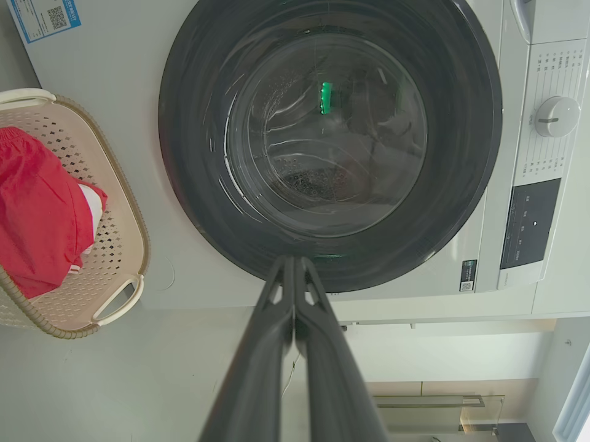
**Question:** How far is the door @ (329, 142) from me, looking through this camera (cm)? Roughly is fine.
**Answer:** I'd say 49 cm.

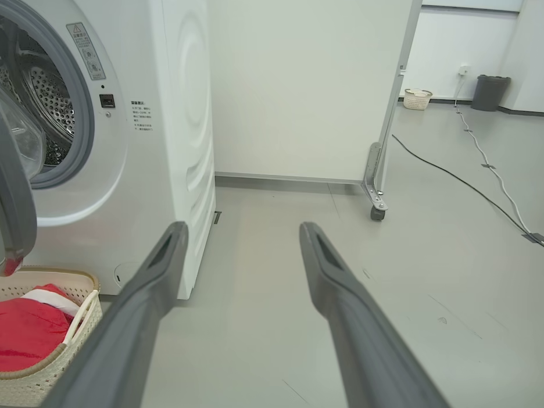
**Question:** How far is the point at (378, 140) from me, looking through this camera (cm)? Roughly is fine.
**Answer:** I'd say 106 cm.

